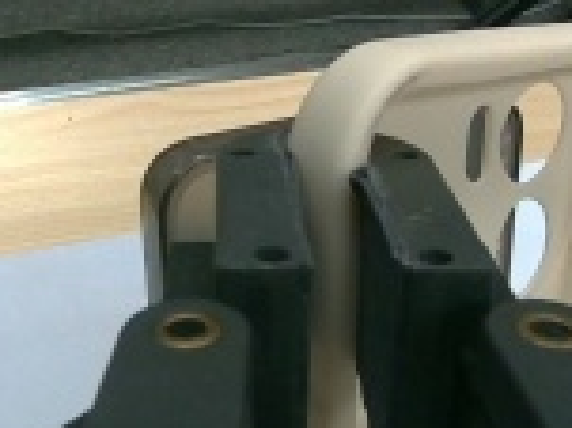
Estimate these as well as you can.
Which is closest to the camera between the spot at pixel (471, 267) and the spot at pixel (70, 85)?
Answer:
spot at pixel (471, 267)
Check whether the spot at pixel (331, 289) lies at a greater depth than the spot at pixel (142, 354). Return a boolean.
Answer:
True
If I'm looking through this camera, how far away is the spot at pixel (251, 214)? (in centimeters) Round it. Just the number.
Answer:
9
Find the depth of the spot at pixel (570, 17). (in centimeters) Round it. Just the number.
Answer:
162
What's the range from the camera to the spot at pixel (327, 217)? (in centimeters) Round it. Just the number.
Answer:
10
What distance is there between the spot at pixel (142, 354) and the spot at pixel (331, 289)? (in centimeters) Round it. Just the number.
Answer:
4
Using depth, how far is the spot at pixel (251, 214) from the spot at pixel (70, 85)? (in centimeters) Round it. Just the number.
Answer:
133
